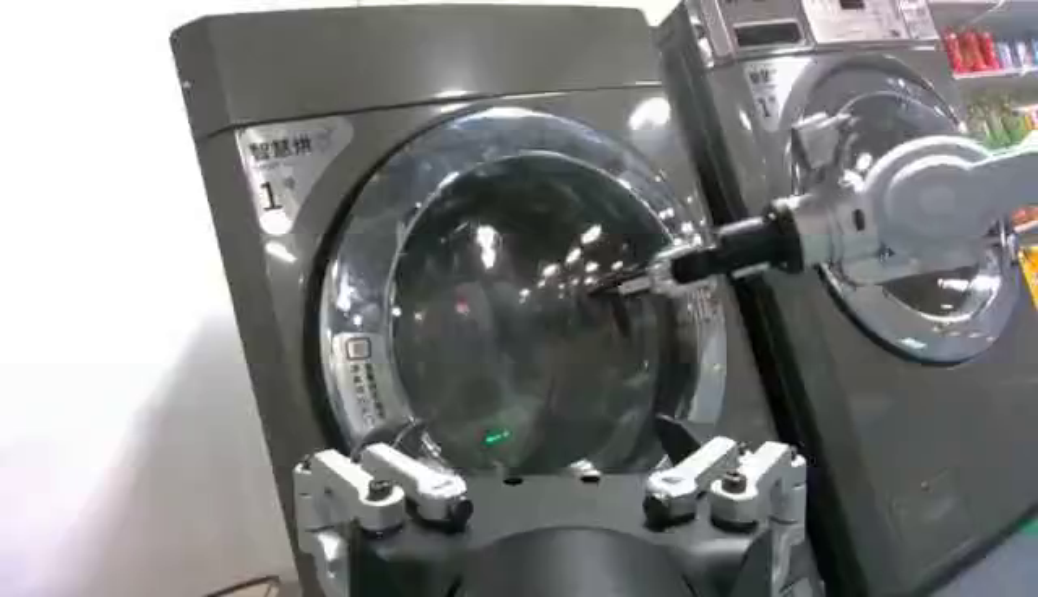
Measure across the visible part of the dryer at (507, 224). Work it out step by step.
Physical span: about 65.8 cm
Edges: (231, 290), (694, 180)
Span in pixels = sqrt((694 - 231)^2 + (290 - 180)^2) = 476 px
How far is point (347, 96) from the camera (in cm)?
63.8
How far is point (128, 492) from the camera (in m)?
1.15
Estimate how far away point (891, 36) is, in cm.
103.3
